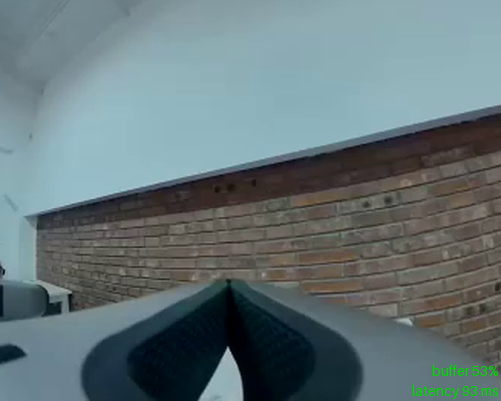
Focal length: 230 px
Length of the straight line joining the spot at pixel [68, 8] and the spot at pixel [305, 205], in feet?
About 8.6 feet
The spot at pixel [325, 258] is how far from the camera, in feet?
About 3.0 feet
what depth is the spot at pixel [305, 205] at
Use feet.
About 3.2 feet
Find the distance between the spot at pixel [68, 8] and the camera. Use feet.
About 4.3 feet
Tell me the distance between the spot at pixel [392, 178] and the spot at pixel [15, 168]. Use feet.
About 11.0 feet
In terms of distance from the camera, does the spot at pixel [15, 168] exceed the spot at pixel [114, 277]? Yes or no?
Yes
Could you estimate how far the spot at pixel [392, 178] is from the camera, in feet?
About 2.8 feet
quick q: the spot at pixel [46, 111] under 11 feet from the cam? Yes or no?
Yes
